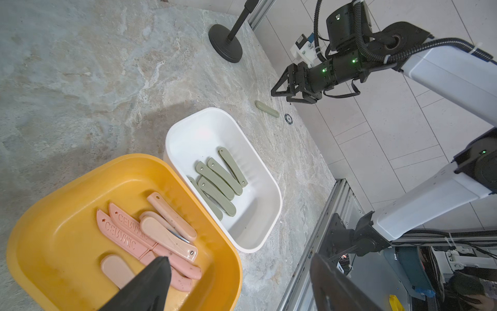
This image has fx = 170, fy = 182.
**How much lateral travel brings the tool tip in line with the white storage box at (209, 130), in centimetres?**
left 7.2 centimetres

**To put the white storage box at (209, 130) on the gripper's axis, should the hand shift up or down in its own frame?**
down

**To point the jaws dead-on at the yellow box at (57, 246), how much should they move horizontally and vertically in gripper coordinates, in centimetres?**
left 21.3 centimetres, down 8.5 centimetres

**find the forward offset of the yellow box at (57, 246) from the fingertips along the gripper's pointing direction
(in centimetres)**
7.4 centimetres

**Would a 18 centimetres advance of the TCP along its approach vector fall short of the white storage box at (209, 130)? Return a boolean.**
true

